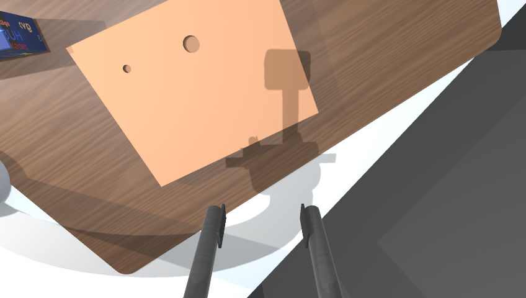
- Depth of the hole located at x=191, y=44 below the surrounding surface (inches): 0.4 inches
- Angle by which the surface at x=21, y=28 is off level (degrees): 90 deg
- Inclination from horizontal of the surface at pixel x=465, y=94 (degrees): 90 deg
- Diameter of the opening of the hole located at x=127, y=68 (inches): 0.3 inches
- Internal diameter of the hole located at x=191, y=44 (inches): 0.6 inches
